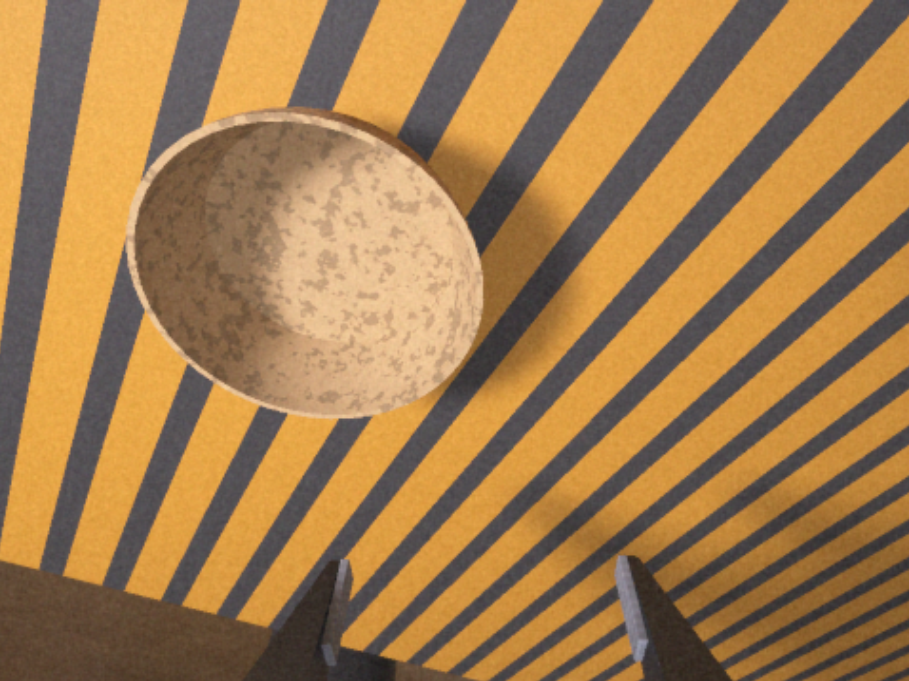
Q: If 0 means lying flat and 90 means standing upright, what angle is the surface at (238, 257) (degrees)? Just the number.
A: 0
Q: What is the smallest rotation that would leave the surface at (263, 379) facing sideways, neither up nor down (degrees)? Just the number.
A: 11
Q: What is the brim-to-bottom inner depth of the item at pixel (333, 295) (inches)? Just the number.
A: 0.8
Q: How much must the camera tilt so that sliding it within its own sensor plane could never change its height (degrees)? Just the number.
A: 36
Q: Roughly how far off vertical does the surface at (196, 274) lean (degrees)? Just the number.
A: 17
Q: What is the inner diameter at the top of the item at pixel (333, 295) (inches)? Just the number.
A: 2.5
